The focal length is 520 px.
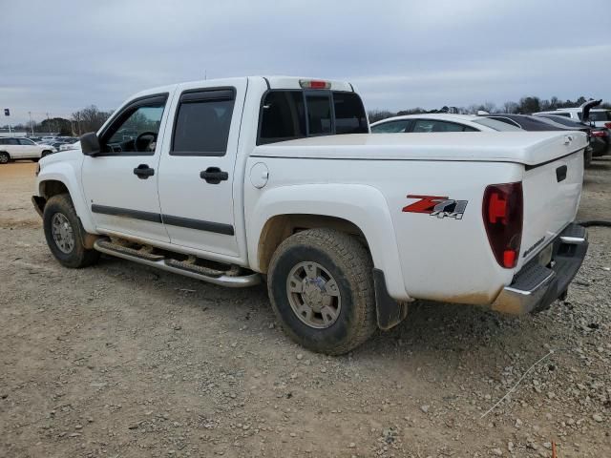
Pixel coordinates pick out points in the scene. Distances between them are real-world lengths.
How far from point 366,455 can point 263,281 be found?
6.96ft

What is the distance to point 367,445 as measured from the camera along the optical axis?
267 centimetres

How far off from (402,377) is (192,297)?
2209 millimetres

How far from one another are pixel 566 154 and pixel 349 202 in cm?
143

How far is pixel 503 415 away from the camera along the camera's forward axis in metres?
2.87

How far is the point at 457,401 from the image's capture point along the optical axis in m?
3.02

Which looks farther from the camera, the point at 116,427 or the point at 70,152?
the point at 70,152

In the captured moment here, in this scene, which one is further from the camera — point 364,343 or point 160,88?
point 160,88

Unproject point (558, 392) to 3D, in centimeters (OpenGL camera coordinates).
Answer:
(149, -96, -304)

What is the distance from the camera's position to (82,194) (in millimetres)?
5184

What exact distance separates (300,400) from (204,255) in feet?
5.20

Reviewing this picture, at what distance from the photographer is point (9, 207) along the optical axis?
33.6 ft

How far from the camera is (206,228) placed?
4.00m

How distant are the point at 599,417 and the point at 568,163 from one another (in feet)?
5.24

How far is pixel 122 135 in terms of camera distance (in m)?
4.96

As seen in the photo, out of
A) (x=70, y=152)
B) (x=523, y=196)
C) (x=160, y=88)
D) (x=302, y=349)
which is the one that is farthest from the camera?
(x=70, y=152)

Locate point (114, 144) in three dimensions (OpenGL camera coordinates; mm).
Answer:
(-1858, 820, -5023)

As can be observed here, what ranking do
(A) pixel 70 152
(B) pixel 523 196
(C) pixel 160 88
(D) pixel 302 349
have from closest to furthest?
(B) pixel 523 196, (D) pixel 302 349, (C) pixel 160 88, (A) pixel 70 152

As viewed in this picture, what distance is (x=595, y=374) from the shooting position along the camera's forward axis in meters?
3.21

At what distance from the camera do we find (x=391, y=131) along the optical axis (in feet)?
29.6

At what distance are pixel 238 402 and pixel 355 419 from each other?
2.31 ft

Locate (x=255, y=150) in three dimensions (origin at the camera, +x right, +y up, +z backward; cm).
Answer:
(-35, 56, -366)
